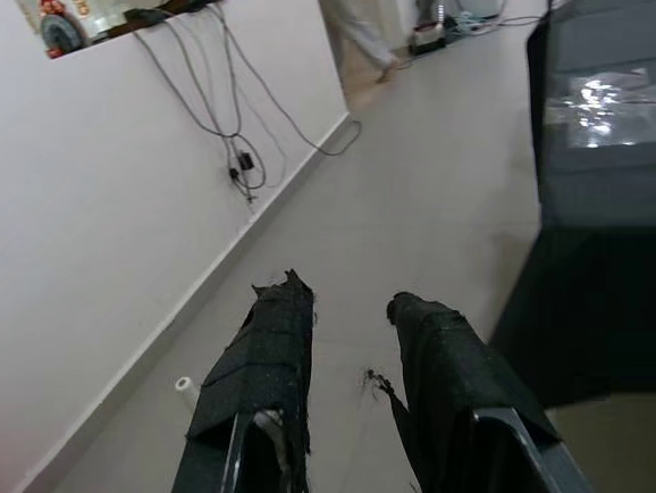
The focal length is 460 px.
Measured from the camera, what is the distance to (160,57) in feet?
4.619

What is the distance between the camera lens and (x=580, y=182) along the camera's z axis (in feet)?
0.929

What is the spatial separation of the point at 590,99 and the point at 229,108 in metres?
1.482

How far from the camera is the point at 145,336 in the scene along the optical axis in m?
1.384

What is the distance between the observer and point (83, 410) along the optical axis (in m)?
1.216

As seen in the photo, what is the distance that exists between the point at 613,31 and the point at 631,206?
0.343 m

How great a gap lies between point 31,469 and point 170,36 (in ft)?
4.083

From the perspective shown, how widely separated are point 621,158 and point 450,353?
11.09 inches

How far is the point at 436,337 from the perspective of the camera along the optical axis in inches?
3.14

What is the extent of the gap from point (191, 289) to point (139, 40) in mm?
773

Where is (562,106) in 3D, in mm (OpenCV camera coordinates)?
(190, -114, 379)

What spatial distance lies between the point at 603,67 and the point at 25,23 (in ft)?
3.923

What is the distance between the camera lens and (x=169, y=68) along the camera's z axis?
1440 millimetres

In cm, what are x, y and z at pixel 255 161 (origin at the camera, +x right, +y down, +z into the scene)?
(-28.4, -32.9, 182.7)

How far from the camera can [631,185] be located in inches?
10.52

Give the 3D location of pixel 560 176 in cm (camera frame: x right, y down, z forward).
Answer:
(14.7, -4.4, 29.6)

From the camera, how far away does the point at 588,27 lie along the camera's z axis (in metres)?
0.529

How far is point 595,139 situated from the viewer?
1.047 ft
